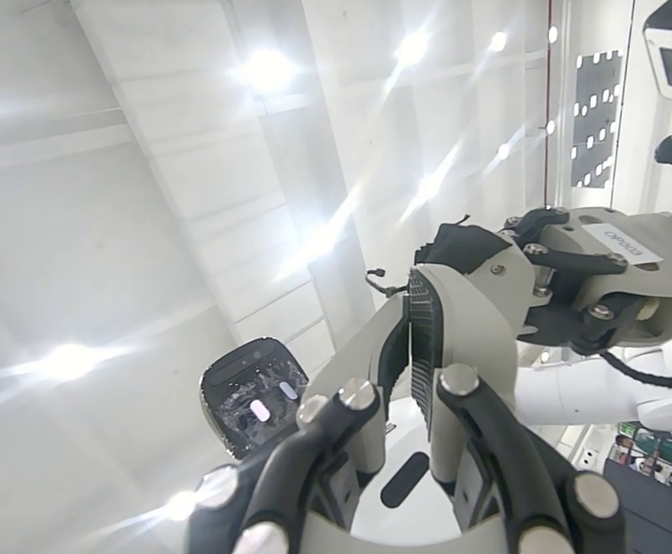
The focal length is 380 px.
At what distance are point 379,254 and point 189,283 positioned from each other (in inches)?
70.33

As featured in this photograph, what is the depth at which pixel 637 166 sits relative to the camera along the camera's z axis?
15.818 ft

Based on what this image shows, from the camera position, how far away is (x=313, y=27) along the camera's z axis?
2849 mm

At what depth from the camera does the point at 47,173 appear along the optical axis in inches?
94.57

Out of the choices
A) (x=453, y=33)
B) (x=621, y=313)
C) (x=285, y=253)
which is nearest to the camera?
(x=621, y=313)

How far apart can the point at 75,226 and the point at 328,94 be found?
1.888 metres

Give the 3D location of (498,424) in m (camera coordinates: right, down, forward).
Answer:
(0.036, 0.033, 0.076)

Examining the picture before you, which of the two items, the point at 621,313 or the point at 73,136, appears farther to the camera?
the point at 73,136

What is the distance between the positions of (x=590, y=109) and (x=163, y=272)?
19.847ft

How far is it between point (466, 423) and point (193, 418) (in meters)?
3.484

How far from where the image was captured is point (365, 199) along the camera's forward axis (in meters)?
3.522

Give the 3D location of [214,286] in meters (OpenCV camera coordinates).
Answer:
(-0.797, 0.075, 2.794)

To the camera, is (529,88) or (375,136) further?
(529,88)

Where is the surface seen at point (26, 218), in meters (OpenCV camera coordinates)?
(-1.598, -0.302, 2.383)

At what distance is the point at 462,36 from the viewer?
3833mm

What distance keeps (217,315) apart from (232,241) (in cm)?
65.5

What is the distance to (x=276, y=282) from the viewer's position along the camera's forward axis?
10.100ft

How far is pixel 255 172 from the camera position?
2.777m

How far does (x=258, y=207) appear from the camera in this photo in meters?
2.833

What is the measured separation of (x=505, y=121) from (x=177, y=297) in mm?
4452

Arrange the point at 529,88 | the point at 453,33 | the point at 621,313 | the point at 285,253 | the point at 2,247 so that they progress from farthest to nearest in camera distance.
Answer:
the point at 529,88 → the point at 453,33 → the point at 285,253 → the point at 2,247 → the point at 621,313

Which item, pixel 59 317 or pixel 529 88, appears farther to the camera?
pixel 529 88

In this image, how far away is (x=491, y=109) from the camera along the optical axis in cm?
443.8
